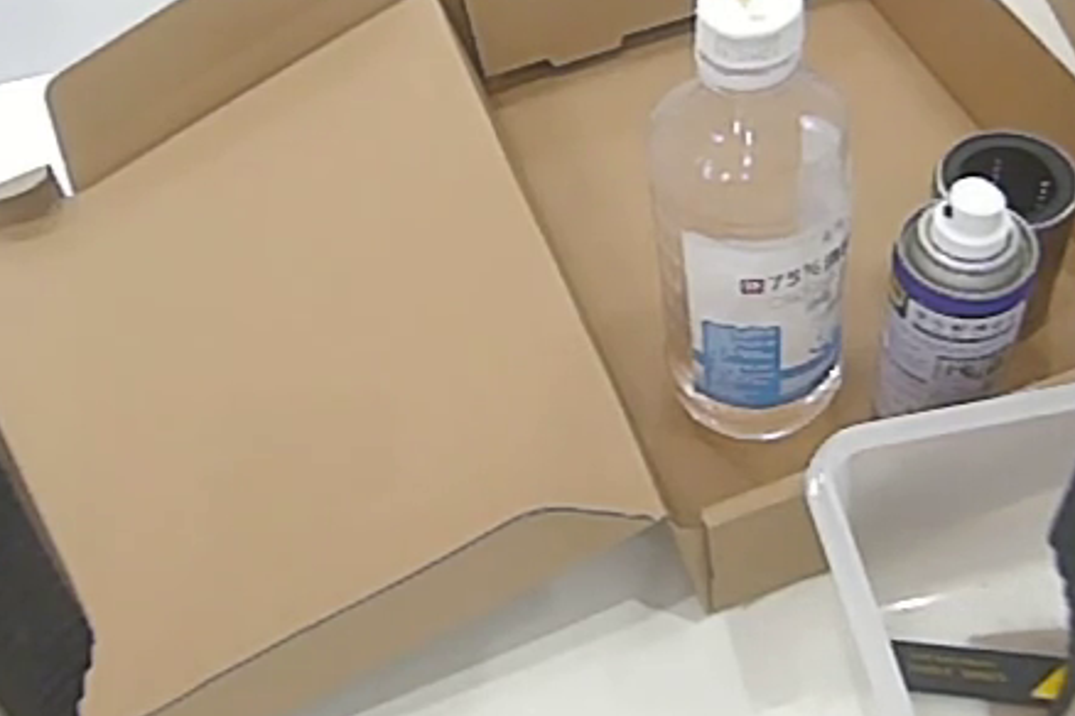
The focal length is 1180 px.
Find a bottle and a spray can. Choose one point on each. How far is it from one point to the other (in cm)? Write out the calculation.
Bottle: pixel (749, 160), depth ~ 35.2 cm
Spray can: pixel (968, 258), depth ~ 36.3 cm
Gap across the image ~ 7.6 cm
Depth gap = 36.3 - 35.2 = 1.1 cm
Total distance = sqrt(gap across the image**2 + depth gap**2) = sqrt(7.6**2 + 1.1**2) = 7.7 cm
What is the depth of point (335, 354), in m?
0.451
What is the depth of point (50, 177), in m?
0.574
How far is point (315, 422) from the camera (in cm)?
43.4
